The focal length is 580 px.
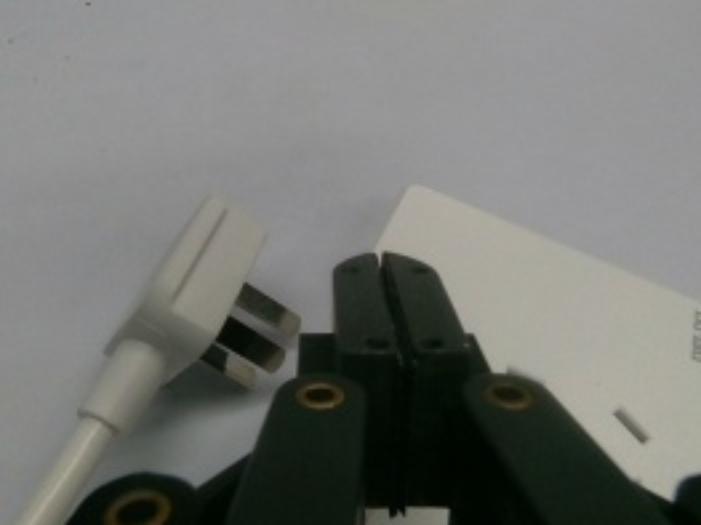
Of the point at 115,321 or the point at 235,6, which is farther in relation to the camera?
the point at 235,6

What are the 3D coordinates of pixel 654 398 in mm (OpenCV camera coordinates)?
(65, 29, 126)

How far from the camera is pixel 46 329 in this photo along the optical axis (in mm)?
137

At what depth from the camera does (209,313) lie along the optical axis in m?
0.112

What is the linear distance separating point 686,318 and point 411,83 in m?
0.123

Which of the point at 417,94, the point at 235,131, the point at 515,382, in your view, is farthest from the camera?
the point at 417,94

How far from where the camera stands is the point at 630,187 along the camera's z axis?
7.90 inches

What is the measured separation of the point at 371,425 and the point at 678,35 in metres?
0.266

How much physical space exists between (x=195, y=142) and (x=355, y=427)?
0.456ft

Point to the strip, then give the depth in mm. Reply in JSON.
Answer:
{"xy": [569, 337], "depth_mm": 131}

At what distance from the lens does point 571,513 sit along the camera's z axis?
2.11 inches

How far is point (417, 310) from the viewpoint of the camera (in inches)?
3.45

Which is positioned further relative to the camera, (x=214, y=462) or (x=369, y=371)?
(x=214, y=462)

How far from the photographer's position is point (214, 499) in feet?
0.199

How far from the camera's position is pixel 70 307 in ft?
0.465

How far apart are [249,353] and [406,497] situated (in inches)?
2.21

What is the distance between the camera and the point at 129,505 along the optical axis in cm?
5.7

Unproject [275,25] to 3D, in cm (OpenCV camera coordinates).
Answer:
(-2.9, -9.2, 22.4)
